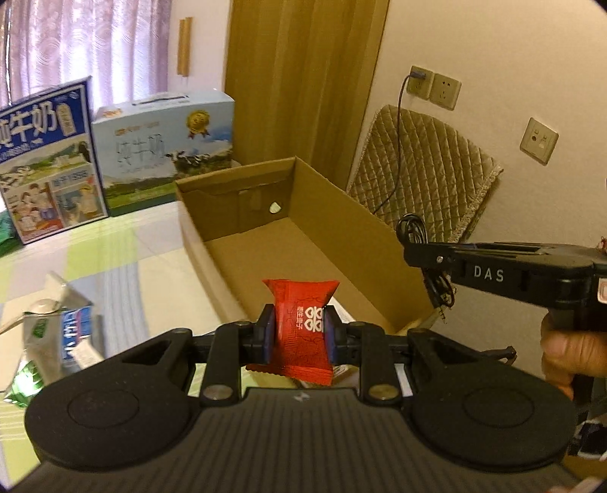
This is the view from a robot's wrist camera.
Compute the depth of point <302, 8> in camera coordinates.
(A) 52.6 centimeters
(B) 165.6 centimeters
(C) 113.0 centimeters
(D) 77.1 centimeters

(A)

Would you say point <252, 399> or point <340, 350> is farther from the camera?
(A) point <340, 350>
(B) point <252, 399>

(A)

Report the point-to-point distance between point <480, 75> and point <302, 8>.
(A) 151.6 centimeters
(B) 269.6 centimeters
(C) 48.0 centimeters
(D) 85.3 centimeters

(C)

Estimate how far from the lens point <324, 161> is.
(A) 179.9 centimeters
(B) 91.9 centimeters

(B)

